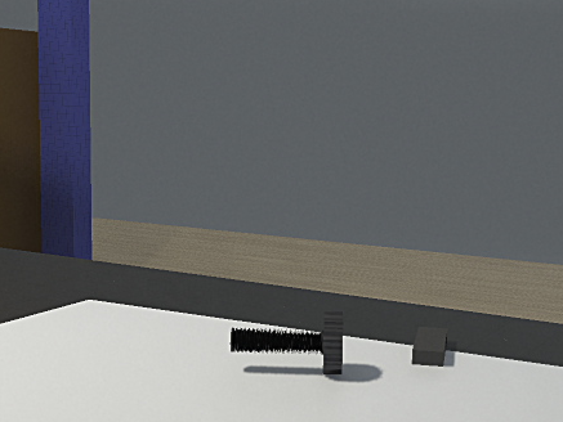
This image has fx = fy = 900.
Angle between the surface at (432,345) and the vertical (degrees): 89
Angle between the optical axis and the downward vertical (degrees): 84
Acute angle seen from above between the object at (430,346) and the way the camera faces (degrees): 12
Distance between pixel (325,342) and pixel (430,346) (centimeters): 11
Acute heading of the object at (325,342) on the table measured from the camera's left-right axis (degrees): 3
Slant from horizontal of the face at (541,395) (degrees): 0
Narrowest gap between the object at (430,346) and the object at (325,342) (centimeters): 6
